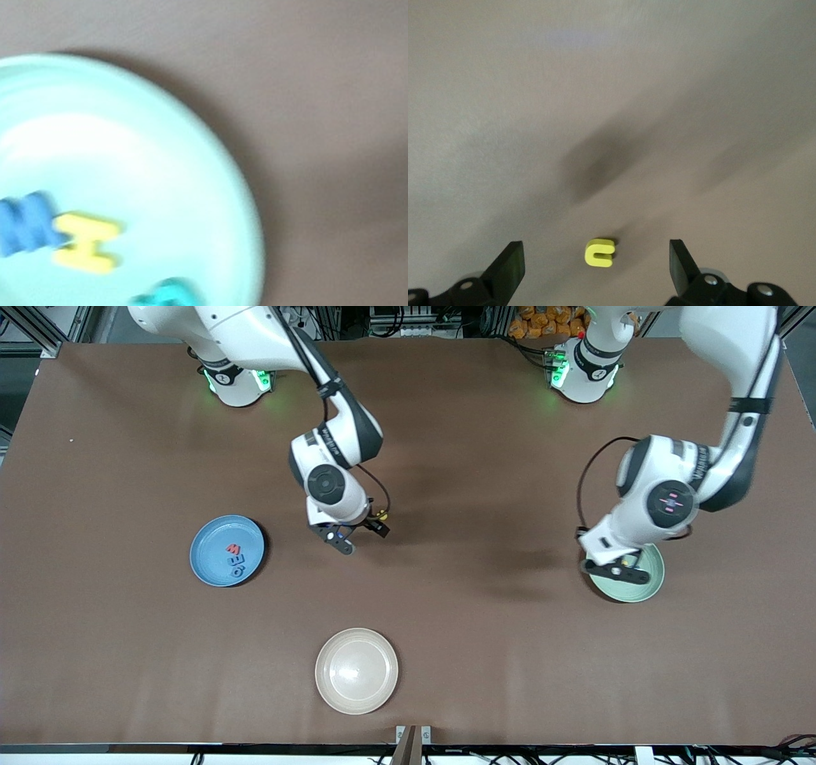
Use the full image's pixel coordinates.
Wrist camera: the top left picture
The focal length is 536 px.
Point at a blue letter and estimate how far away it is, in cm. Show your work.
Location: (22, 223)
Edges: (23, 195), (34, 251)
Span in the image = √((34 - 23)² + (251 - 195)²) = 57 px
Physical span ≈ 3.1 cm
Depth = focal length · physical span / span in the image = 536 · 3.1 / 57 = 29.2 cm
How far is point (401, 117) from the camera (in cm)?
26.0
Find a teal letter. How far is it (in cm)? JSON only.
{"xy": [163, 303], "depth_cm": 29.2}
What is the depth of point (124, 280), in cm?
29.6
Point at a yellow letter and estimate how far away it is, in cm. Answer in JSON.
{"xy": [88, 240], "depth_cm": 28.6}
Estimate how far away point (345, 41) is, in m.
0.25
